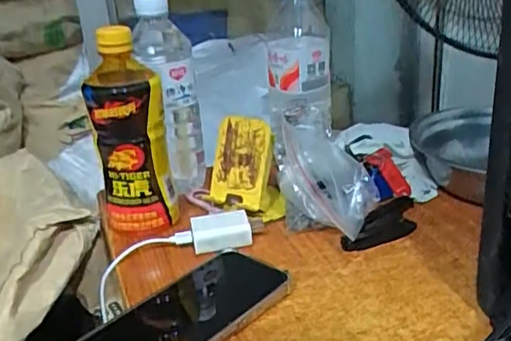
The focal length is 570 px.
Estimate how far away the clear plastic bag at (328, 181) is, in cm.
57.1
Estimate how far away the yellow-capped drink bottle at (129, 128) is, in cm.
53.8
